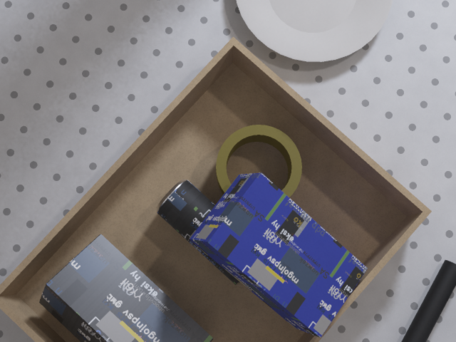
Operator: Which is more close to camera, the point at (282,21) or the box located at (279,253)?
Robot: the box located at (279,253)
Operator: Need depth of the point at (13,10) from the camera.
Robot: approx. 92.2 centimeters
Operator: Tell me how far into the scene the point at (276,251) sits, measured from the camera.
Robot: approx. 76.9 centimeters
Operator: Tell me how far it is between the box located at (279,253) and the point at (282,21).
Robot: approx. 31.2 centimeters
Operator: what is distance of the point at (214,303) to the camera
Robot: approx. 87.3 centimeters
